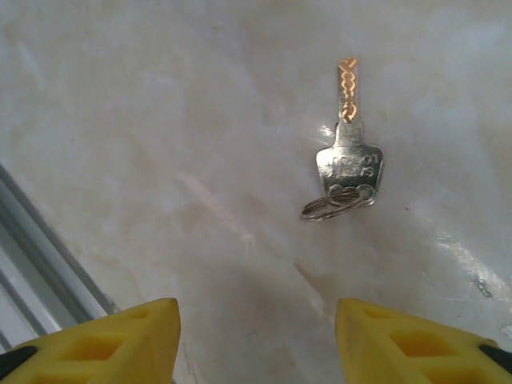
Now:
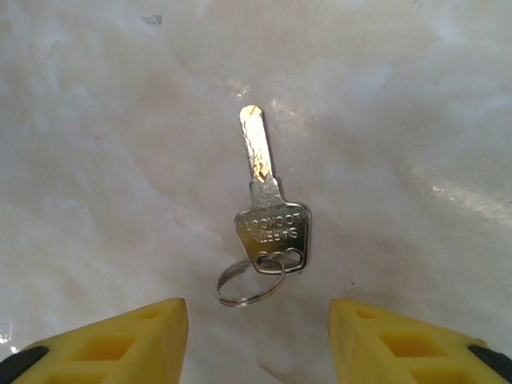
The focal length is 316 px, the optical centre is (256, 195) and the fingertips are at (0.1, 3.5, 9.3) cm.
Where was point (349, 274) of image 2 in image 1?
[406, 201]
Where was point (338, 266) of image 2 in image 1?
[400, 193]
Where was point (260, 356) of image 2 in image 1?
[298, 257]
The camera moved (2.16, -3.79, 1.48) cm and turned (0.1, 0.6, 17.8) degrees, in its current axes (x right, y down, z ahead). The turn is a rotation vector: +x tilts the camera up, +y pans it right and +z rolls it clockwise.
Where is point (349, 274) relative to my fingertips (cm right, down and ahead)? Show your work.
Match in image 1: (406, 201)
Lens distortion: small
With the camera's turn undone = (406, 201) rotated by (-0.1, -0.6, -17.8) degrees = (397, 156)
Parallax in y = 156 - 274 = -118 px
Pixels from centre = 156 - 195 = -39 px
Depth = (focal length × move down - pixels from centre × move ahead) / parallax = (316 × (-3.79) - (-39) × 1.48) / (-118) = (-1197.64 - (-57.72)) / (-118) = -1139.92 / (-118) = 9.7 cm
Right of the camera = (x - centre x) × depth / focal length = (349 - 256) × 9.7 / 316 = 2.9 cm
Down from the camera = (y - centre y) × depth / focal length = (274 - 195) × 9.7 / 316 = 2.4 cm
Offset = (right, down, depth) - fingertips = (2.9, 2.4, 9.7) - (0.1, 3.5, 9.3) = (2.8, -1.1, 0.4) cm
Between the fingers? maybe
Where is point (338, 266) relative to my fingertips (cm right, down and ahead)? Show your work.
Match in image 1: (400, 193)
Lens distortion: small
With the camera's turn undone = (400, 193) rotated by (-0.1, -0.6, -17.8) degrees = (389, 150)
Parallax in y = 150 - 266 = -116 px
Pixels from centre = 150 - 195 = -45 px
Depth = (focal length × move down - pixels from centre × move ahead) / parallax = (316 × (-3.79) - (-45) × 1.48) / (-116) = (-1197.64 - (-66.6)) / (-116) = -1131.04 / (-116) = 9.8 cm
Right of the camera = (x - centre x) × depth / focal length = (338 - 256) × 9.8 / 316 = 2.5 cm
Down from the camera = (y - centre y) × depth / focal length = (266 - 195) × 9.8 / 316 = 2.2 cm
Offset = (right, down, depth) - fingertips = (2.5, 2.2, 9.8) - (0.1, 3.5, 9.3) = (2.4, -1.3, 0.5) cm
Between the fingers? maybe
